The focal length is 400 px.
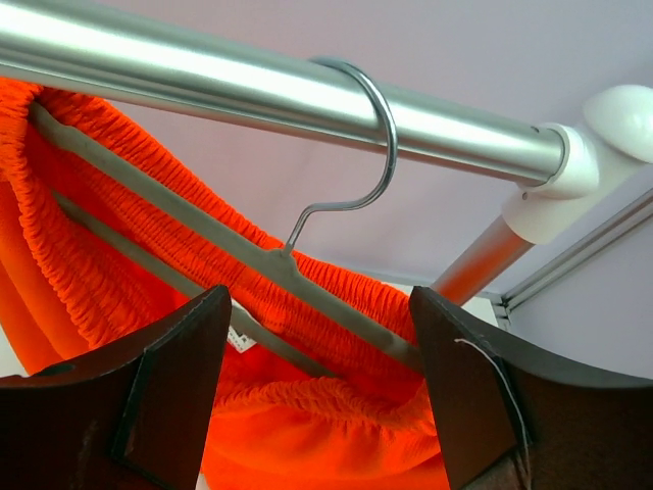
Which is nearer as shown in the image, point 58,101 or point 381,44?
point 58,101

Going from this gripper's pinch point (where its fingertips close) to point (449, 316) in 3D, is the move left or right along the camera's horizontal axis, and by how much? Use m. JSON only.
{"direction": "right", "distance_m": 0.037}

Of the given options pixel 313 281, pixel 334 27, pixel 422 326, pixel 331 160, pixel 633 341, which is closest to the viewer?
pixel 422 326

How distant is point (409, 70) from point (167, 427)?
0.436 metres

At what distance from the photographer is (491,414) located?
83mm

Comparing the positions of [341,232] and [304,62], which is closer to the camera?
[304,62]

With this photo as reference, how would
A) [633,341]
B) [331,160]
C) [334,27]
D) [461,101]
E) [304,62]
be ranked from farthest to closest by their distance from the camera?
[633,341], [331,160], [461,101], [334,27], [304,62]

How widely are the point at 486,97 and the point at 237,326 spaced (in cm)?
40.9

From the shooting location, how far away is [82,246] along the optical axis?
18.7 centimetres

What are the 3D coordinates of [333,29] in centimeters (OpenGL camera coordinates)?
(0.5, 21.9, -39.5)

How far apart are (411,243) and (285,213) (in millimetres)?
228

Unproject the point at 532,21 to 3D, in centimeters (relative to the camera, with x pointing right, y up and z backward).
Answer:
(20.8, 23.2, -40.2)

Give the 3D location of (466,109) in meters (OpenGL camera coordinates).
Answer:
(0.045, 0.045, -0.129)

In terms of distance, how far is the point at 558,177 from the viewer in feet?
0.454

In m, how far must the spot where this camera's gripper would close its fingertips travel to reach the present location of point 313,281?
0.025

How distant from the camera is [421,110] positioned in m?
0.120

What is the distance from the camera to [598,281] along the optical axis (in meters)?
0.691

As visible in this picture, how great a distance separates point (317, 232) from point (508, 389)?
22.77 inches

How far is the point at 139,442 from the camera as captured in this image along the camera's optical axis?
0.078 metres

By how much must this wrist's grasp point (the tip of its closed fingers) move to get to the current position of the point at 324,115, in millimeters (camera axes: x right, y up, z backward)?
(1, 56, 39)

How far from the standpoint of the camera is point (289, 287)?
16.9 cm

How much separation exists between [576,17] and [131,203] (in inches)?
18.27

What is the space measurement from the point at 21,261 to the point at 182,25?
29.9 centimetres

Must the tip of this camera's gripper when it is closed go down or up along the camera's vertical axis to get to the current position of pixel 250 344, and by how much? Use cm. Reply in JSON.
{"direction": "down", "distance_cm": 3.4}

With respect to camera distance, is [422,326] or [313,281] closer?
[422,326]

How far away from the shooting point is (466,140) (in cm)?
12.7

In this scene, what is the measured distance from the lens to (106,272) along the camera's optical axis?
0.195 m
